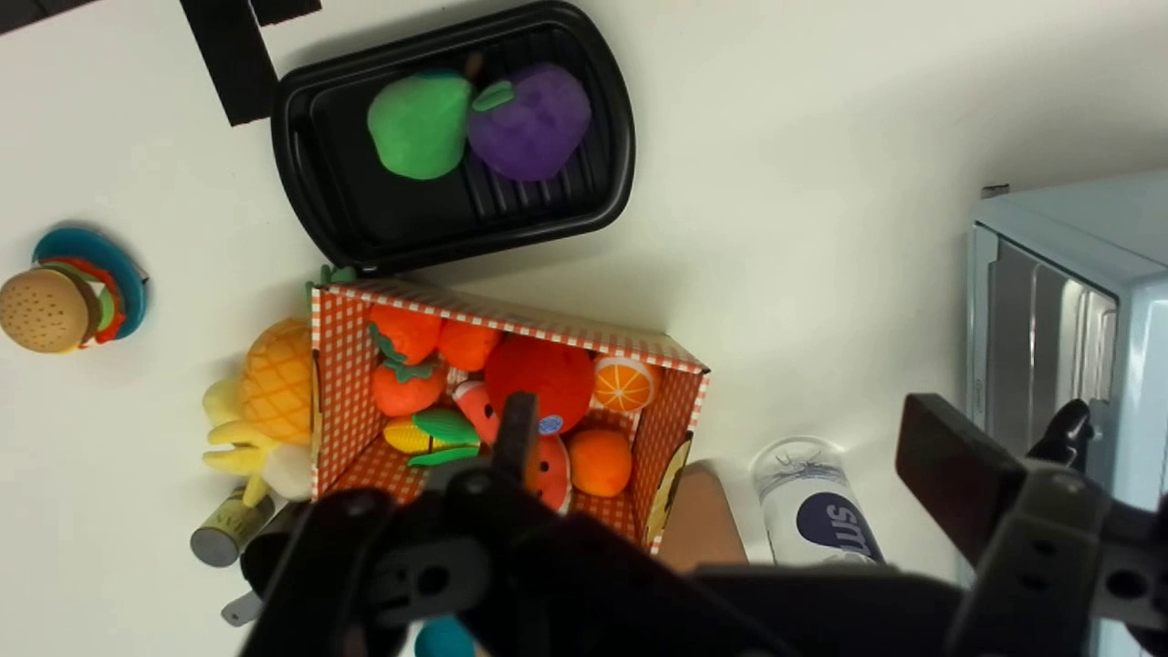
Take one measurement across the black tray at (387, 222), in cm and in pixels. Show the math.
Physical size ~ 25.8 cm
Edge pixels: (287, 193), (628, 98)
Size in pixels = sqrt((628 - 287)**2 + (193 - 98)**2) = 354 px
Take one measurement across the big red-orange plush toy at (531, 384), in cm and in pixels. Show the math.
Physical size ~ 7.9 cm
Edge pixels: (484, 375), (591, 397)
Size in pixels = sqrt((591 - 484)**2 + (397 - 375)**2) = 109 px
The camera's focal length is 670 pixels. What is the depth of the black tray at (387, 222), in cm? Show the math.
Distance from the camera = focal length * physical size / size in pixels = 670 * 25.8 / 354 = 48.8 cm
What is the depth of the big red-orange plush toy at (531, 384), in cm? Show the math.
Distance from the camera = focal length * physical size / size in pixels = 670 * 7.9 / 109 = 48.6 cm
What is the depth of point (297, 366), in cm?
49.1
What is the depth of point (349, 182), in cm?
51.5
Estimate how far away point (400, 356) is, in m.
0.49
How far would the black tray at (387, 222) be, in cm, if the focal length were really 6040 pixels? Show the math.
Distance from the camera = focal length * physical size / size in pixels = 6040 * 25.8 / 354 = 440.2 cm
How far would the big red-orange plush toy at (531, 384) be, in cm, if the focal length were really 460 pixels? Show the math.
Distance from the camera = focal length * physical size / size in pixels = 460 * 7.9 / 109 = 33.3 cm
